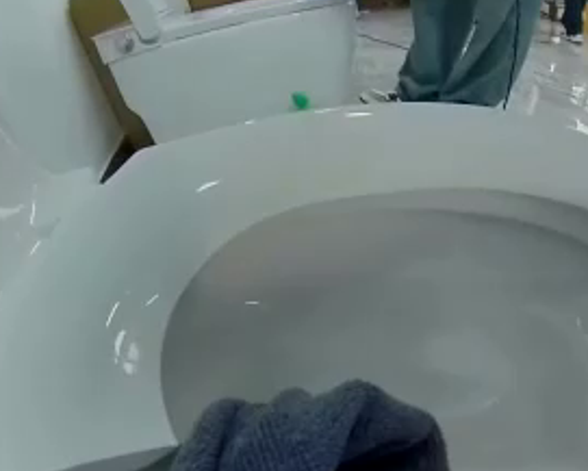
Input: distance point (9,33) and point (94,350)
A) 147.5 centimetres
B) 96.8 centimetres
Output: B
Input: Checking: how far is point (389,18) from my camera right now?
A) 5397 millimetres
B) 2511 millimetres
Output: B
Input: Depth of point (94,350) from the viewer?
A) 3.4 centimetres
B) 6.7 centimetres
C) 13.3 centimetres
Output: C
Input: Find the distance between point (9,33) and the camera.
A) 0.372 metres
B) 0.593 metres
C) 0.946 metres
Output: B
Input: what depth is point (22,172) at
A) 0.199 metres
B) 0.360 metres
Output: A
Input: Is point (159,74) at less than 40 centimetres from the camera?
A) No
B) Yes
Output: A
